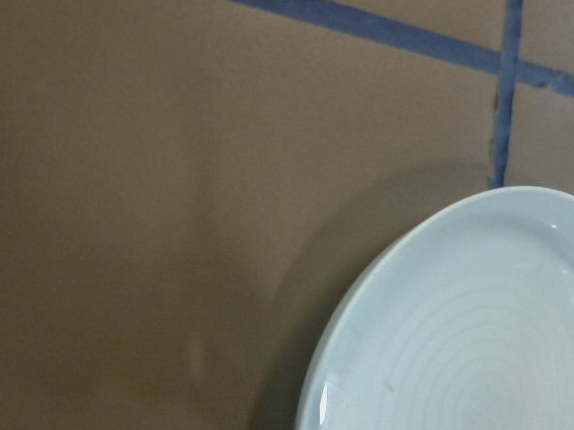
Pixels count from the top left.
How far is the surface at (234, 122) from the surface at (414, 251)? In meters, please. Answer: about 0.079 meters
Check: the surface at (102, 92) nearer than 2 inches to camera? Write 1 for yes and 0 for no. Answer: 0
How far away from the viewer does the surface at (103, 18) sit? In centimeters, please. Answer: about 13.7 centimeters
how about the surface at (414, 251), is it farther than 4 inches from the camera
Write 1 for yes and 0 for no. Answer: 1
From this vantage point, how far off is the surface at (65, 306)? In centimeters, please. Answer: about 13.6 centimeters
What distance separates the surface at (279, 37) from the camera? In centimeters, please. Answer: about 15.8 centimeters
